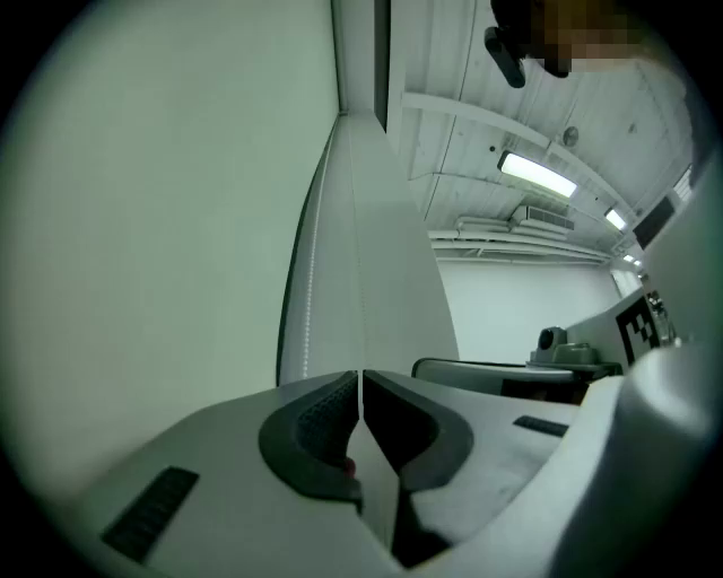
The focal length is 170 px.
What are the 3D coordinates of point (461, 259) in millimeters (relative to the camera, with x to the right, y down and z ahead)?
(1463, -433, 2294)

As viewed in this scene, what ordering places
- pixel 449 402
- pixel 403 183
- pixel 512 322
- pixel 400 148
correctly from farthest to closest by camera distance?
1. pixel 512 322
2. pixel 400 148
3. pixel 403 183
4. pixel 449 402

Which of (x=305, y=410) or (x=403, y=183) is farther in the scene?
(x=403, y=183)

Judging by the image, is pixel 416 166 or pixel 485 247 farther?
pixel 485 247

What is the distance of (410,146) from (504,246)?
1956mm

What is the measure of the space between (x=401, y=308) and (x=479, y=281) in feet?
8.41

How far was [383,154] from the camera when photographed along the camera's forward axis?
45.6 cm

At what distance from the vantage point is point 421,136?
4.131ft

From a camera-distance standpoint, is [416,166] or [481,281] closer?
[416,166]

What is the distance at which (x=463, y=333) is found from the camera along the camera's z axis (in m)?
1.91

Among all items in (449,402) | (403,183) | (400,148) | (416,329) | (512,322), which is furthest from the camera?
(512,322)

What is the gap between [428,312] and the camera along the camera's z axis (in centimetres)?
23.4

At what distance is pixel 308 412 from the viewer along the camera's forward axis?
0.203ft

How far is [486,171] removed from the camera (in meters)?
1.52

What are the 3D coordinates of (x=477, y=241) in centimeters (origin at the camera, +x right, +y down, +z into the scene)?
(159.8, -66.0, 206.7)

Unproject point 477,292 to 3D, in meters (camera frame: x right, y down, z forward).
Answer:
(1.608, 0.065, 2.125)

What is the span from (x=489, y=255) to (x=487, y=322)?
3.602 feet

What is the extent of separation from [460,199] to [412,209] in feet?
7.22

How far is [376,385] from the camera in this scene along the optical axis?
88 mm

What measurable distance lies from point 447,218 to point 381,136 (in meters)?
2.05

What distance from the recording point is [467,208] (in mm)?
2016

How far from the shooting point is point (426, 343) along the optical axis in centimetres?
21.5

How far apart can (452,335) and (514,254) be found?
3316mm
